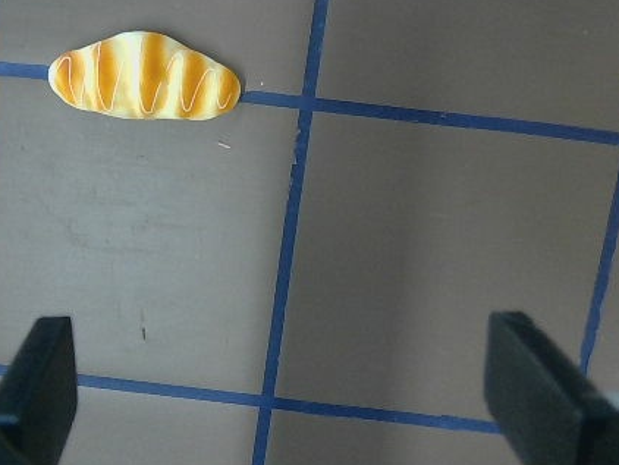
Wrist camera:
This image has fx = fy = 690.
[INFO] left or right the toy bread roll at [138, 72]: left
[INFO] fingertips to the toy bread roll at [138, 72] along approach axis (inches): 12
